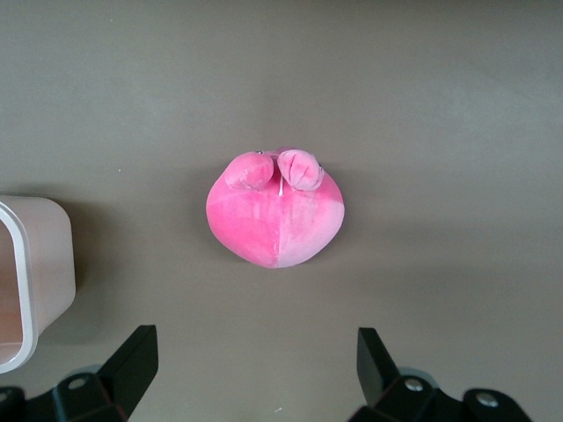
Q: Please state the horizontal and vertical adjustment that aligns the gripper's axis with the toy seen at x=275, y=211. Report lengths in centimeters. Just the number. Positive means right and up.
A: [0.4, 3.2]
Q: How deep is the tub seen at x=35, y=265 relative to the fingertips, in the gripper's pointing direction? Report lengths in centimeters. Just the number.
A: 26.9
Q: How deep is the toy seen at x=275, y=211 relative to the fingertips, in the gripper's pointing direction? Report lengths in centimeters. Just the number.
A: 24.8
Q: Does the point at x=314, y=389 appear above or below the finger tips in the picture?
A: Below
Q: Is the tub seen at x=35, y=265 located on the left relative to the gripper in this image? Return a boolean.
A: True
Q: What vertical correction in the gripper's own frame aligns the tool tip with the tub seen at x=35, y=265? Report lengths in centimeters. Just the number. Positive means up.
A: -3.9
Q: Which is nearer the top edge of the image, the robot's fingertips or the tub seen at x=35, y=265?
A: The tub seen at x=35, y=265
